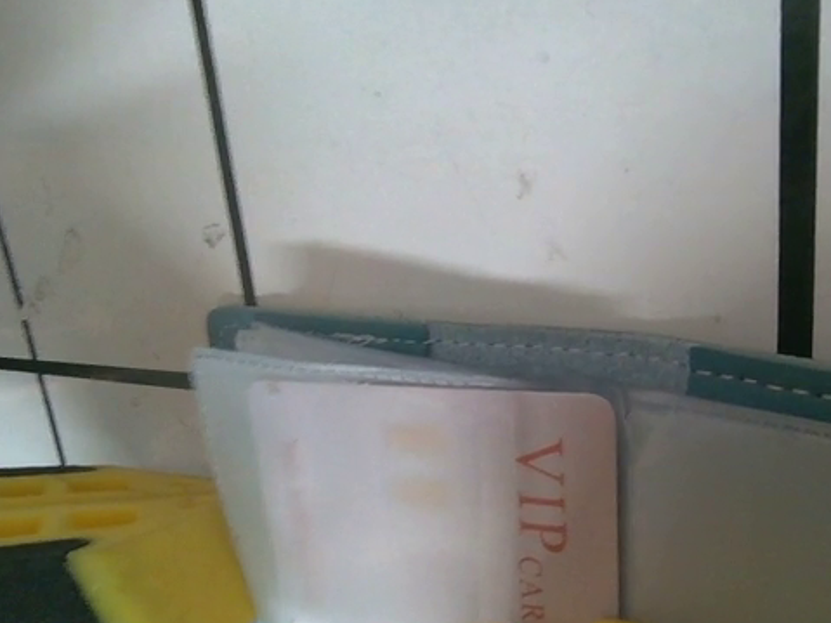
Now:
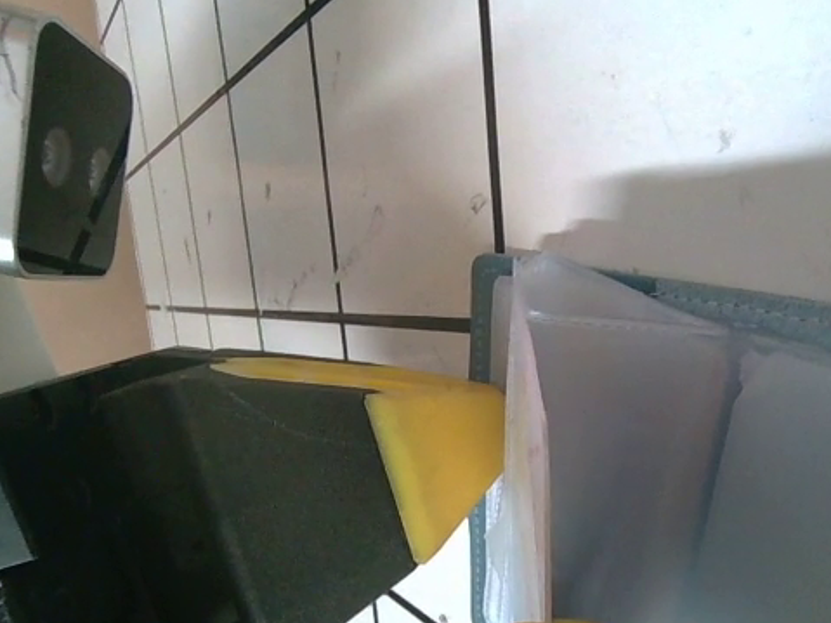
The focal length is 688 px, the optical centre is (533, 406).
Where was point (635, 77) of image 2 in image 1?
[407, 98]
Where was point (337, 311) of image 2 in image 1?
[29, 358]
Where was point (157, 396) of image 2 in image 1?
out of view
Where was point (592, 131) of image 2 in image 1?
[357, 158]
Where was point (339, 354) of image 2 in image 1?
[39, 412]
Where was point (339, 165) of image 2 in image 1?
[5, 171]
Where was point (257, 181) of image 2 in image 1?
out of view
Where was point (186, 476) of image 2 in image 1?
out of view
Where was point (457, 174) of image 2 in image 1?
[180, 197]
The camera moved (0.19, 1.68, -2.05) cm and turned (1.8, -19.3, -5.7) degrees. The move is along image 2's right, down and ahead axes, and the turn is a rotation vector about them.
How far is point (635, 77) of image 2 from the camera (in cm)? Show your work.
Match in image 1: (407, 98)
Lens distortion: small
Corrected for the turn = (407, 98) rotated by (-1.8, 19.3, 5.7) degrees = (671, 124)
Disparity in y = 124 − 77 = 47 px
Pixels from centre = 124 − 406 = -282 px
Depth = (focal length × move down − pixels from centre × move ahead) ÷ disparity = (688 × 1.68 − (-282) × (-2.05)) ÷ 47 = (1155.84 − 578.1) ÷ 47 = 577.74 ÷ 47 = 12.3 cm
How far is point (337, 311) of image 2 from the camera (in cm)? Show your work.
Match in image 1: (29, 358)
Lens distortion: small
Corrected for the turn = (29, 358) rotated by (-1.8, 19.3, 5.7) degrees = (329, 354)
Disparity in y = 354 − 311 = 43 px
Pixels from centre = 354 − 406 = -52 px
Depth = (focal length × move down − pixels from centre × move ahead) ÷ disparity = (688 × 1.68 − (-52) × (-2.05)) ÷ 43 = (1155.84 − 106.6) ÷ 43 = 1049.24 ÷ 43 = 24.4 cm
